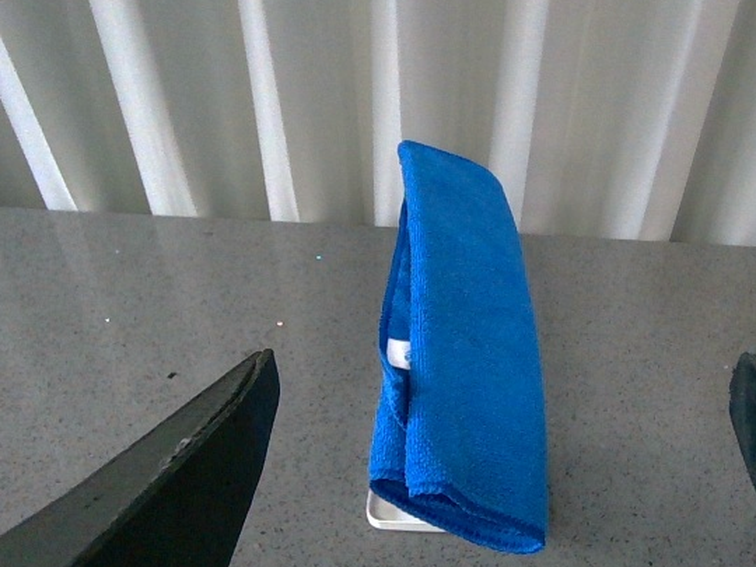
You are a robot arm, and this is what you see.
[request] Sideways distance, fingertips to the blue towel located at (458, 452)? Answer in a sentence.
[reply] The left-right offset of the blue towel located at (458, 452) with respect to the end effector is 0.4 cm left.
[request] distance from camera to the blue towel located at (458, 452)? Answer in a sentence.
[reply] The image puts the blue towel located at (458, 452) at a depth of 27.1 cm.
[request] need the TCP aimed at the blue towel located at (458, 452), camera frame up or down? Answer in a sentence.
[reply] To aim directly at the blue towel located at (458, 452), the end effector must shift, in its own camera frame, down.
